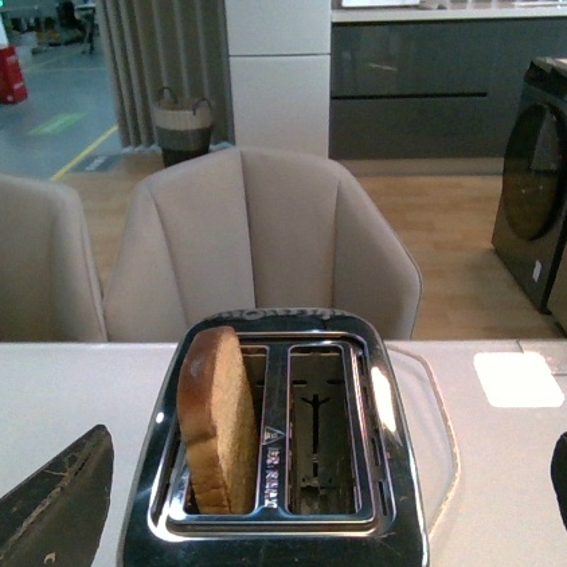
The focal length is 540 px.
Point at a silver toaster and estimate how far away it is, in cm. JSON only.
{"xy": [324, 564], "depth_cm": 23.8}
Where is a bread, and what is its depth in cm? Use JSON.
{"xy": [214, 395], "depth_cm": 28.9}
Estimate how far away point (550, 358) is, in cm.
67.5
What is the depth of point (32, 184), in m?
0.81
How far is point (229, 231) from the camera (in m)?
0.88
